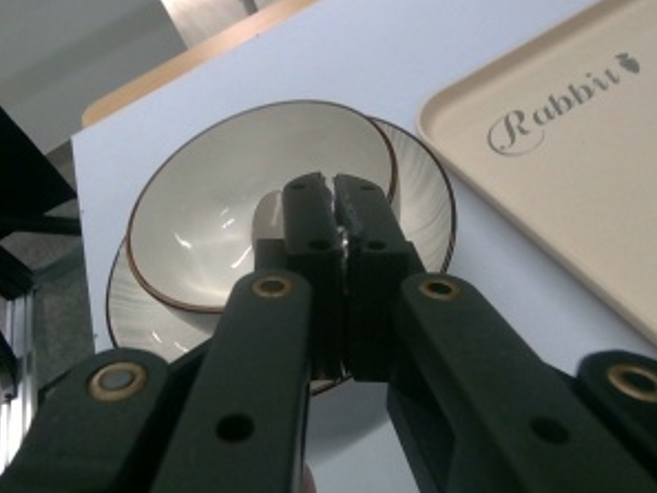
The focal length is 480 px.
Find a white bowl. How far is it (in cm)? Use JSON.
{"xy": [288, 140], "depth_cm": 23.3}
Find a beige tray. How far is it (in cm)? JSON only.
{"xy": [600, 133], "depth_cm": 25.0}
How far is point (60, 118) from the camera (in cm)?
171.0
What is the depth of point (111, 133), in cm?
43.1
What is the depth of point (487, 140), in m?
0.273
